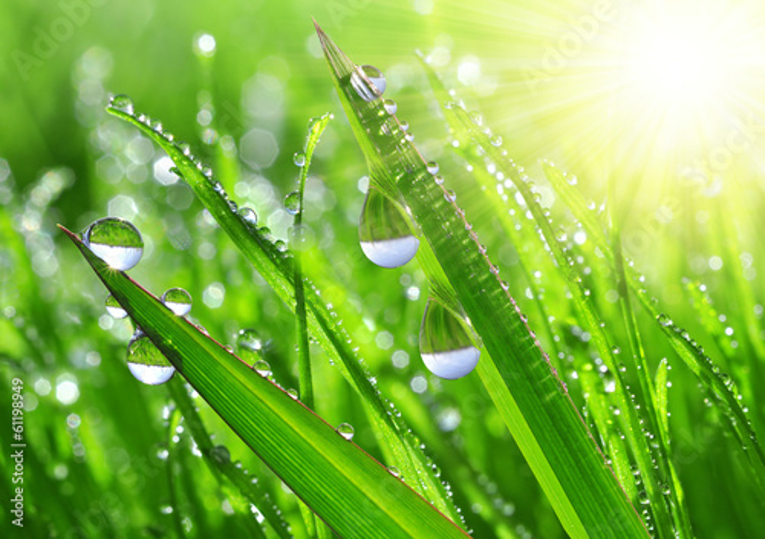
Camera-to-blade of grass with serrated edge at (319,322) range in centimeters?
about 7.8 centimeters

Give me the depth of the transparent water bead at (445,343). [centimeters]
about 7.0 centimeters

